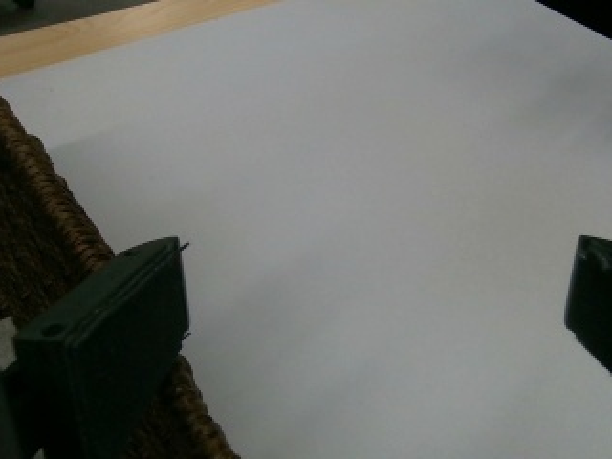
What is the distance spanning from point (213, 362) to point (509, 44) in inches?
17.96

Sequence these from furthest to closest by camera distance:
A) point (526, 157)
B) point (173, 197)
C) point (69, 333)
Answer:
1. point (526, 157)
2. point (173, 197)
3. point (69, 333)

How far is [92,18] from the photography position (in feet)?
1.42

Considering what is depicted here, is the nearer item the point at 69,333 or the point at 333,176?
the point at 69,333

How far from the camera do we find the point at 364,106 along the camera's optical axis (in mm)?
359

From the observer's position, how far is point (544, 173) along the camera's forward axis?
12.92 inches

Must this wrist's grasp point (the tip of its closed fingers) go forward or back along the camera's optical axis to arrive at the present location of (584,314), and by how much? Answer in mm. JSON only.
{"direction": "back", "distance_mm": 32}

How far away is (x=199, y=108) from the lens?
33.6 cm

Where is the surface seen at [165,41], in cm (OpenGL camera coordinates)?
(-12.8, 17.3, -38.7)

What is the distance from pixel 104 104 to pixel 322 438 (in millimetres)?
287

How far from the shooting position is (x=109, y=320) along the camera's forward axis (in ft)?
0.22

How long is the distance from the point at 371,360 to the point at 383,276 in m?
0.06

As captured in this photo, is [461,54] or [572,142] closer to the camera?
[572,142]

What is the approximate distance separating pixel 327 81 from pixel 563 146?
21.7 cm

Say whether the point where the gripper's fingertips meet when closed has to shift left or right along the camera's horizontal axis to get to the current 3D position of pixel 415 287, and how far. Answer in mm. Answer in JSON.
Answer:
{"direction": "right", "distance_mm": 51}

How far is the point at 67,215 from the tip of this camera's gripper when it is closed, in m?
0.08

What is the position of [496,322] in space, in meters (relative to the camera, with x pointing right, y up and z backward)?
(0.115, -0.056, -0.243)

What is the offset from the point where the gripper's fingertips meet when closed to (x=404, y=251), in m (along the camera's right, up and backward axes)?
(0.048, -0.007, -0.156)

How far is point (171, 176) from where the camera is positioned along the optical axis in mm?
291

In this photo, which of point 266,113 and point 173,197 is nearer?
point 173,197

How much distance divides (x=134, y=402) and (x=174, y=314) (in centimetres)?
1.8

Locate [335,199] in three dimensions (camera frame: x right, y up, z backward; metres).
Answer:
(0.021, 0.021, -0.291)

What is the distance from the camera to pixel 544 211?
30.1 centimetres

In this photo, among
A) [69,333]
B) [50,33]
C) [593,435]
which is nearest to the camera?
[69,333]

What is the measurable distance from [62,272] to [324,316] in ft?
0.47

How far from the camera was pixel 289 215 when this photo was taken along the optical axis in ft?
0.91

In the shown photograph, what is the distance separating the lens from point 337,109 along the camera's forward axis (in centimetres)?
35.2
